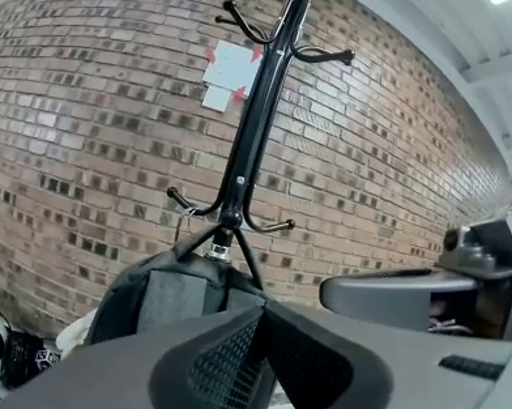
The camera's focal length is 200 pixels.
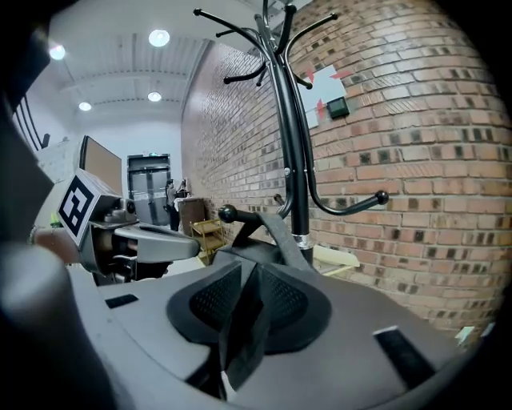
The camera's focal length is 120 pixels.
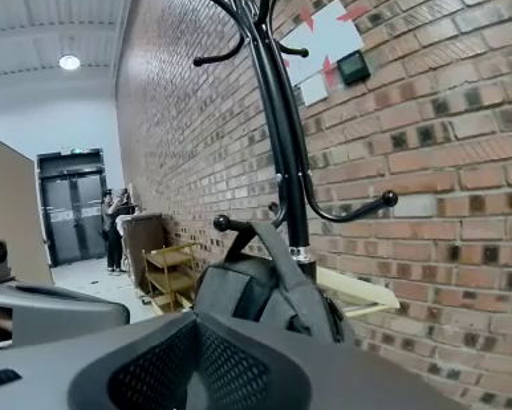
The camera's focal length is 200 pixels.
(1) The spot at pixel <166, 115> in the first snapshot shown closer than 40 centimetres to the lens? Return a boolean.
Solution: False
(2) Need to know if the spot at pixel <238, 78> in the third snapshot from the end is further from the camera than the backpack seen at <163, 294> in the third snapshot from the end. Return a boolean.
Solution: True
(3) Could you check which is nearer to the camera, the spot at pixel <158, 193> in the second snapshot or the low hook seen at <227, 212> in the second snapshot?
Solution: The low hook seen at <227, 212> in the second snapshot.
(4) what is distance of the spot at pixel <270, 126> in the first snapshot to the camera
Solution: Approximately 33.6 centimetres.
